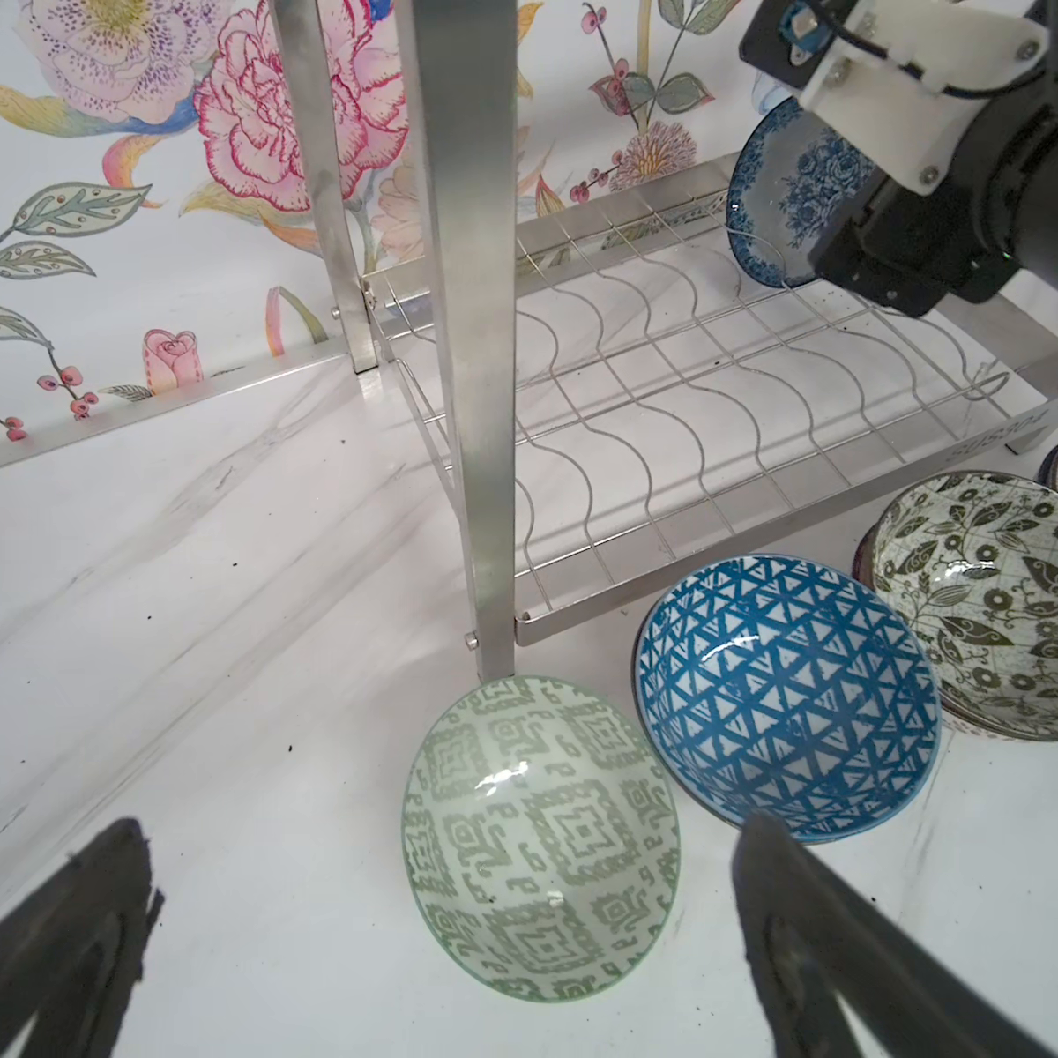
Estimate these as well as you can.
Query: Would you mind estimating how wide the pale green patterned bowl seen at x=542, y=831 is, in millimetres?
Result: Maybe 118 mm.
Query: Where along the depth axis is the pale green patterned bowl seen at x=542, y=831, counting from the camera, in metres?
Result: Its depth is about 0.30 m.
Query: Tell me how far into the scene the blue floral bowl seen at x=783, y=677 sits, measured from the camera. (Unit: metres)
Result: The blue floral bowl seen at x=783, y=677 sits about 0.30 m away.
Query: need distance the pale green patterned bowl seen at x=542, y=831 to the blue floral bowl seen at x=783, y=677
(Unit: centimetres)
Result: Straight line: 14 cm.
